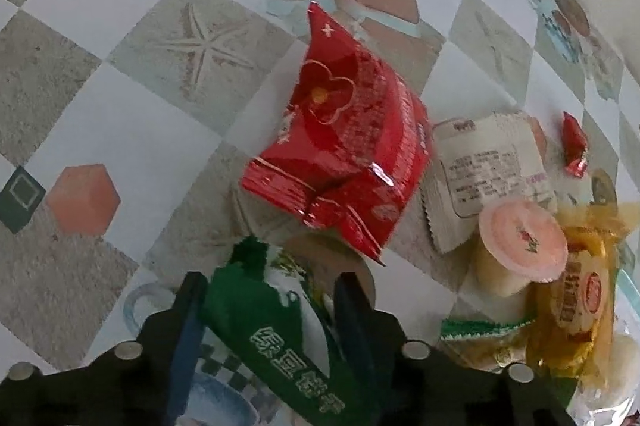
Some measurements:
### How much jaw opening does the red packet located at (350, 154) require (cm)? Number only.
5.7

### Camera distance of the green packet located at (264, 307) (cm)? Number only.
9.9

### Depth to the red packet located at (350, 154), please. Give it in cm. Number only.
11.5

